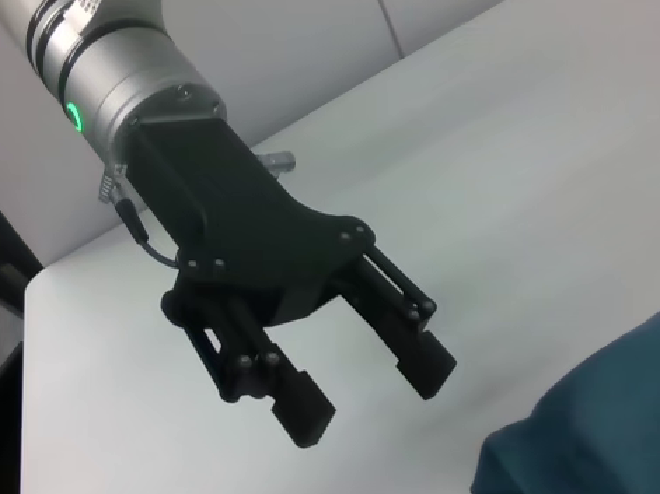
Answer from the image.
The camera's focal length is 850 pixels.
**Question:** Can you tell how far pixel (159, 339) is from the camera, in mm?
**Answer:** Approx. 588 millimeters

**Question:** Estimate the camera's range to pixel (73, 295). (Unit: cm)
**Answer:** Approx. 70.9 centimeters

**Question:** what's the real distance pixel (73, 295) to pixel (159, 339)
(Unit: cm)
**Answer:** Approx. 15.7 centimeters

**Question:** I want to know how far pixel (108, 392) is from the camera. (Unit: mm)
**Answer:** Approx. 560 millimeters

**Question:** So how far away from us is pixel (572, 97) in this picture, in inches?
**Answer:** Approx. 23.8 inches

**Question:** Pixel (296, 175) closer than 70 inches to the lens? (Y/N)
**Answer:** Y

